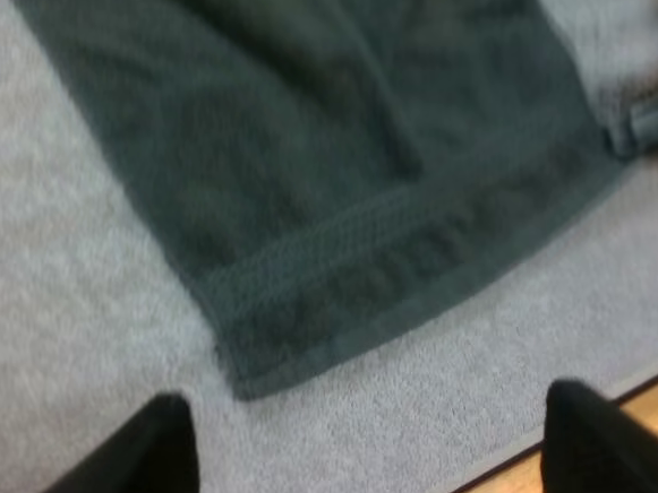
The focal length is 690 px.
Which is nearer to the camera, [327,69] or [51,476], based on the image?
[51,476]

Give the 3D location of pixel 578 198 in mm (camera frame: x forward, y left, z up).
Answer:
(406, -147, 28)

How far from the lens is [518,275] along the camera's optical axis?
379 mm

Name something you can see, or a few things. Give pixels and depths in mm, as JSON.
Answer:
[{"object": "hem", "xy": [307, 313], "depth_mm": 330}]

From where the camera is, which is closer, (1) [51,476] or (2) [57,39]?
(1) [51,476]

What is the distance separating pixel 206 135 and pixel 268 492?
17.0cm

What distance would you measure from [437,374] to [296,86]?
0.543ft

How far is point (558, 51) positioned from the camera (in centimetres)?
42.9

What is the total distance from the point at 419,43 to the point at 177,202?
0.169m

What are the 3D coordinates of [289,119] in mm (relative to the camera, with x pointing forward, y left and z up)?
(355, 20, 65)

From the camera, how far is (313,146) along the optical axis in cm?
35.6

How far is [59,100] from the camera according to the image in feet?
1.050

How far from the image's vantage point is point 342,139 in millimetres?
362

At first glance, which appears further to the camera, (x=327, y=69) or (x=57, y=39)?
(x=327, y=69)

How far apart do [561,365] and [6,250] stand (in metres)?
0.280

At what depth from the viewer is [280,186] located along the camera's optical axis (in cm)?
34.4

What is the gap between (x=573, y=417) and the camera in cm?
9.1

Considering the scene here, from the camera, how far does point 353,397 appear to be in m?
0.330
